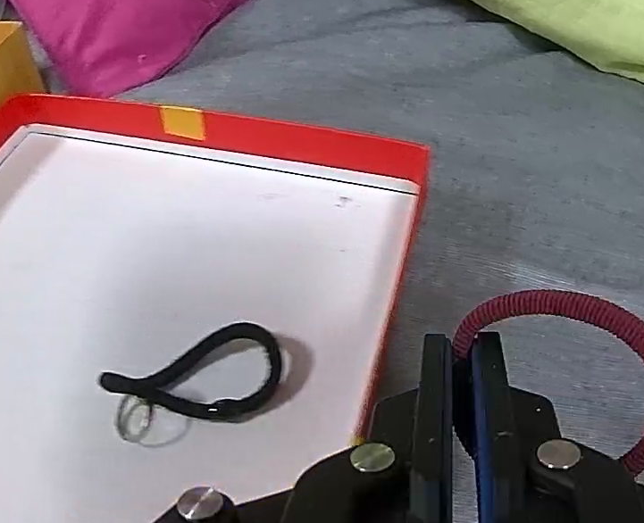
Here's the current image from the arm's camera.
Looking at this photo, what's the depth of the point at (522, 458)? Looks like 80 millimeters.
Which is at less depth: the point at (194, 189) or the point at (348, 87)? The point at (194, 189) is nearer.
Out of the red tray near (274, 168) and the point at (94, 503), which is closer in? I'd say the point at (94, 503).
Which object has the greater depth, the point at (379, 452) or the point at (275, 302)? The point at (275, 302) is deeper.
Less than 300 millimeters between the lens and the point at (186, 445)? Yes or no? Yes.
